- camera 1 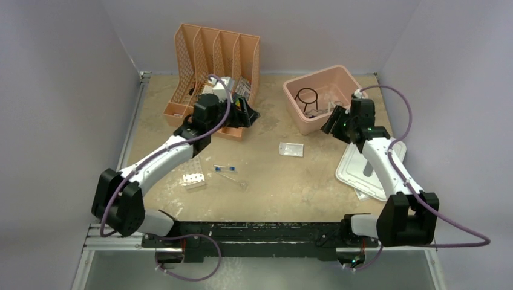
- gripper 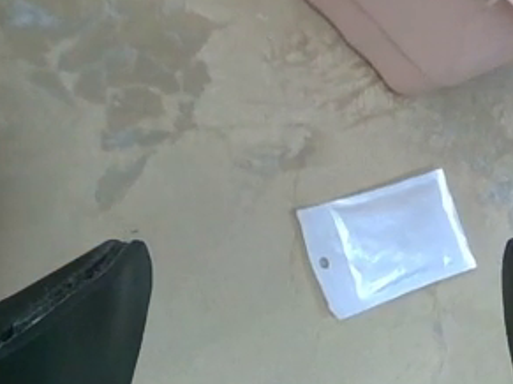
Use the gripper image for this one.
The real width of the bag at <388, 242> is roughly 6 centimeters.
